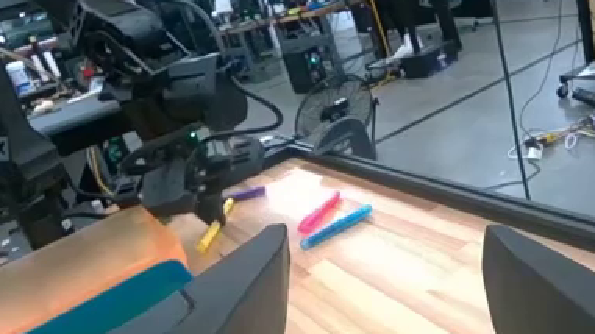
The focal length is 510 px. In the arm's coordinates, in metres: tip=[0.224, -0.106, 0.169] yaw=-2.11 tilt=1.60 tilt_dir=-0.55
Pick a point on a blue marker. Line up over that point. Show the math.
Blue marker: pixel (363, 213)
Where the gripper would land: below the image
Error right in the image: about -0.036 m
Error up in the image: about 0.405 m
Image right, in the arm's axes = (cos(yaw), sin(yaw)) = (cos(-2.11), sin(-2.11)) = (-0.513, -0.858)
Image up, in the arm's axes = (-sin(yaw), cos(yaw)) = (0.858, -0.513)
Move = error right * image right + error up * image up = -0.036 * (-0.513, -0.858) + 0.405 * (0.858, -0.513) = (0.366, -0.177) m
New position = tip + move = (0.224, -0.106) + (0.366, -0.177) = (0.590, -0.283) m
Distance to move = sqrt(0.366^2 + (-0.177)^2) = 0.407 m
Lined up before the move (within 0.02 m)? 0.407 >= 0.02, so no
